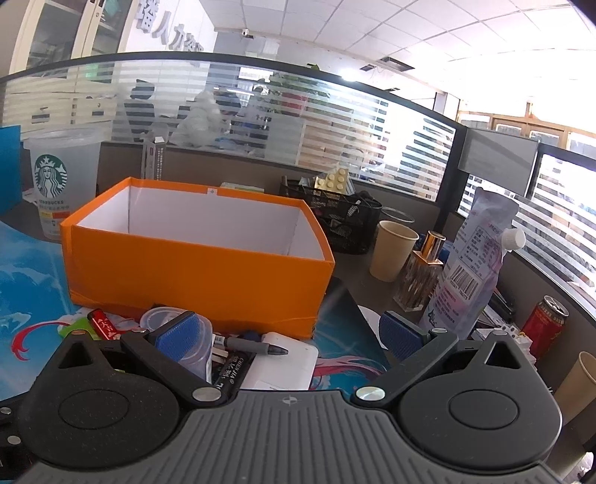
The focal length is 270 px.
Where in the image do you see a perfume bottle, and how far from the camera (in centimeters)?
[421, 276], 38.6 centimeters

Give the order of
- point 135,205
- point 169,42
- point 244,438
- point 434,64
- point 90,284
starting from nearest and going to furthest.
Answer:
1. point 244,438
2. point 90,284
3. point 135,205
4. point 169,42
5. point 434,64

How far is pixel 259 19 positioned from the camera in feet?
10.420

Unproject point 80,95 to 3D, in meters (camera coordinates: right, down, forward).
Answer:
(-0.510, -0.377, 0.466)

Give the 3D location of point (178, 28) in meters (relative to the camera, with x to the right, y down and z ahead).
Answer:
(-1.271, -2.568, 2.324)

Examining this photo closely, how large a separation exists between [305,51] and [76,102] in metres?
4.976

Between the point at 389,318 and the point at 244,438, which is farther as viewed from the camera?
the point at 389,318

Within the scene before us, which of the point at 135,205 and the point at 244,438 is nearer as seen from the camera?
the point at 244,438

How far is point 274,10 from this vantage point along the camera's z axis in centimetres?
278.9

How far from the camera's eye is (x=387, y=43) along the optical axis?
3.143 meters

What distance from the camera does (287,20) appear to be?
3.100m

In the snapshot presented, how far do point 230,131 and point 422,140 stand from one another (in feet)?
1.468

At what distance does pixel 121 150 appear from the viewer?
537mm

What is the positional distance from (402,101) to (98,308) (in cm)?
68.3

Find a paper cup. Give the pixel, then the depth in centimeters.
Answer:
(393, 254), 45.6 centimeters

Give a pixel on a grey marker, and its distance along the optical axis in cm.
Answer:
(254, 346), 23.7 cm

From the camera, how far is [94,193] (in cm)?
40.3

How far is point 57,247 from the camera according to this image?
1.115 ft

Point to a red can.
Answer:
(544, 327)

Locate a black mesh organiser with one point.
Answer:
(335, 216)

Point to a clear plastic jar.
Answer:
(203, 349)

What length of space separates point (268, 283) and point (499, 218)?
25.7 centimetres

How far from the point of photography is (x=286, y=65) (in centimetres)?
49.2
